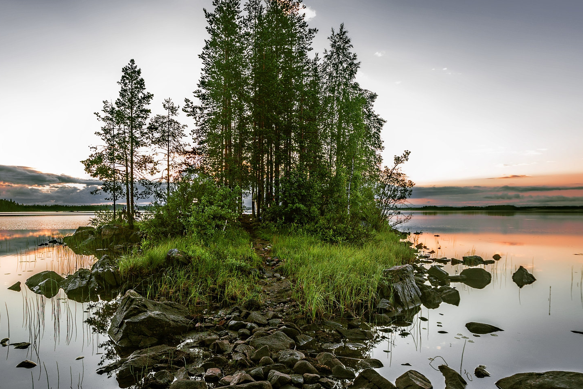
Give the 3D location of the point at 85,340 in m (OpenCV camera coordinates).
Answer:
(-4.87, 3.43, 6.18)

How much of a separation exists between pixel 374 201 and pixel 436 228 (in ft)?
96.2

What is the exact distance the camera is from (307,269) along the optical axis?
1076 cm

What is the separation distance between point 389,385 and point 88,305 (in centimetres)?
902

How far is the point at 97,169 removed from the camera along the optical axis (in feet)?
78.6

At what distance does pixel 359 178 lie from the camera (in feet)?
72.5

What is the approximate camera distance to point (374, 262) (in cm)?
1232

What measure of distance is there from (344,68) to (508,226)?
4081 cm

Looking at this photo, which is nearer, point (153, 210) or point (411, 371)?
point (411, 371)

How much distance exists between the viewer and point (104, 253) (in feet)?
62.7

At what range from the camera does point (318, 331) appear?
7.14 meters

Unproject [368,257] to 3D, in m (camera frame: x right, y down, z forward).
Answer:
(3.29, 2.82, 13.25)

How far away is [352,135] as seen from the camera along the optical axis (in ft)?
71.3

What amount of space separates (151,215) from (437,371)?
540 inches

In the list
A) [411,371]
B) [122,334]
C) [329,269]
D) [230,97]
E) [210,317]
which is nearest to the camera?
[411,371]

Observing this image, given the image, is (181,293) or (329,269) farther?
(329,269)

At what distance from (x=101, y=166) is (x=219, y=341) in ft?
81.1

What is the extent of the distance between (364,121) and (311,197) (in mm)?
11965

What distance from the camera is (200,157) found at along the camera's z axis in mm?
28684

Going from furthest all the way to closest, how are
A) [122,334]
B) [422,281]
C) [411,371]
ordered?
[422,281] → [122,334] → [411,371]

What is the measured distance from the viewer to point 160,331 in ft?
20.6

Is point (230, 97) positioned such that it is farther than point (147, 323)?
Yes

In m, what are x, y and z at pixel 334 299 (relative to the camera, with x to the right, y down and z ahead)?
(1.21, 3.10, 8.63)
